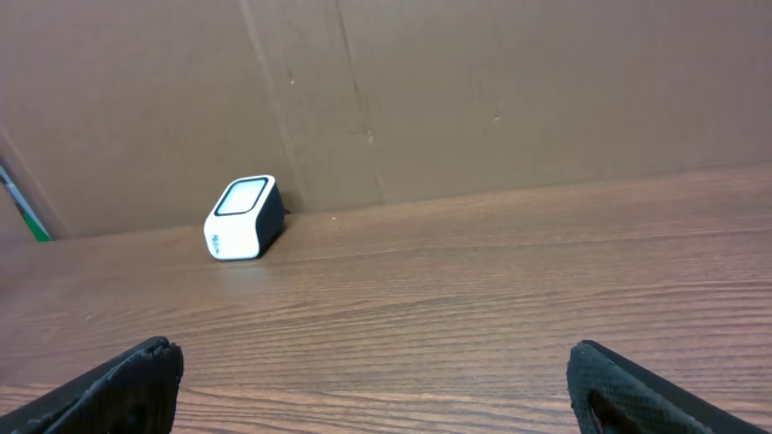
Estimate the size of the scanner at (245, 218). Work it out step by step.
Physical size ≈ 12.2 cm
Edge pixels: (203, 227), (284, 211)
Size in the image = √((284 − 203)² + (227 − 211)²) = 83 px
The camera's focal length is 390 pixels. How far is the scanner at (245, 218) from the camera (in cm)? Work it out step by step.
Depth = focal length × physical size ÷ size in the image = 390 × 12.2 ÷ 83 = 57.3 cm
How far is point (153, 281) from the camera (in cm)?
58.0
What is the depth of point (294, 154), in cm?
66.0
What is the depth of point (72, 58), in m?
0.675
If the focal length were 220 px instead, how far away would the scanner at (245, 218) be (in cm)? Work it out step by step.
Depth = focal length × physical size ÷ size in the image = 220 × 12.2 ÷ 83 = 32.3 cm
